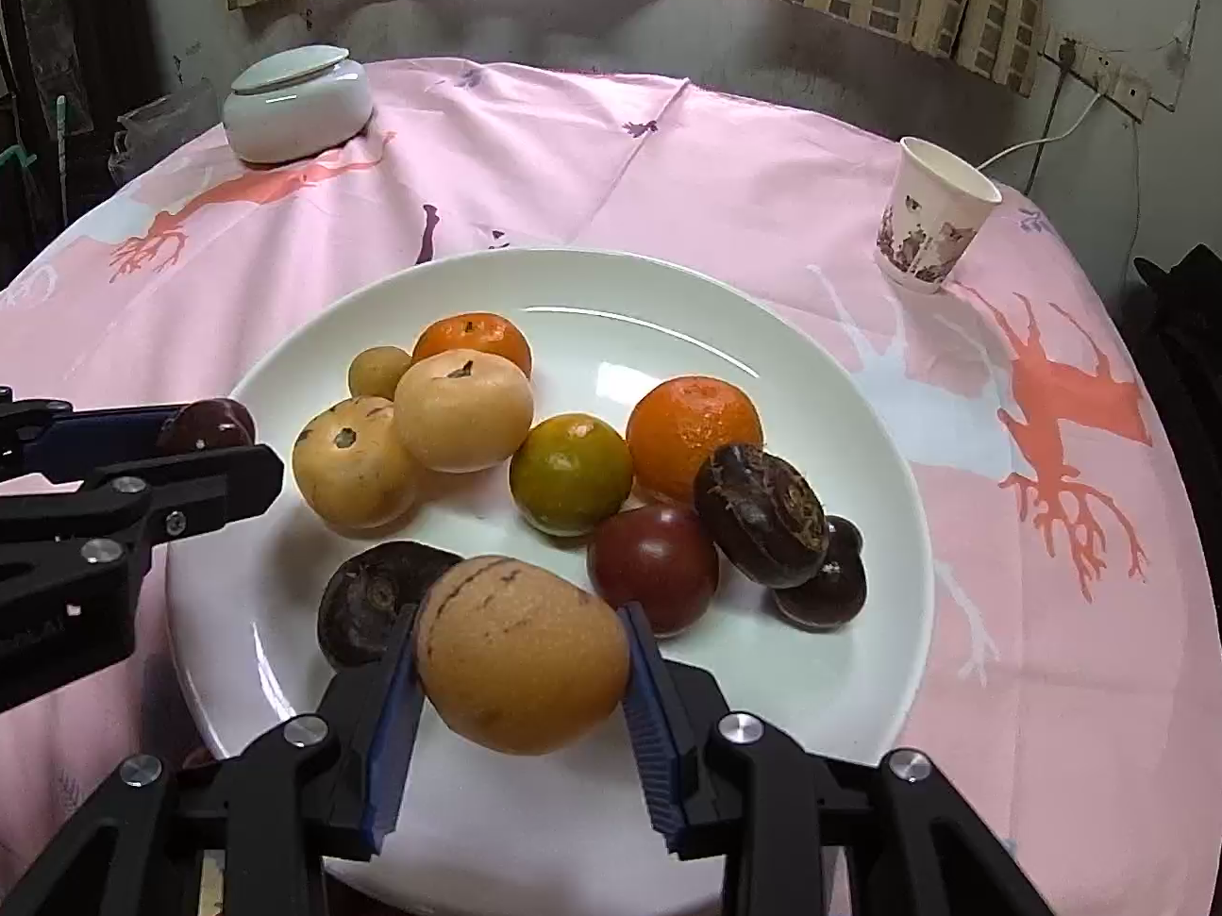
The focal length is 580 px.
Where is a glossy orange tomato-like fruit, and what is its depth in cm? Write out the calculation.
Location: (483, 332)
Edges: (422, 333), (528, 346)
Span in the image = √((528 − 422)² + (346 − 333)²) = 107 px
Physical span ≈ 4.0 cm
Distance = focal length × physical span / span in the image = 580 × 4.0 / 107 = 21.7 cm
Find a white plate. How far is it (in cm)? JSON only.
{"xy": [498, 842], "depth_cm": 13.5}
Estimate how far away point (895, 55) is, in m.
0.621
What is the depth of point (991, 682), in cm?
15.2
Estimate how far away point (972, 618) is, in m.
0.168
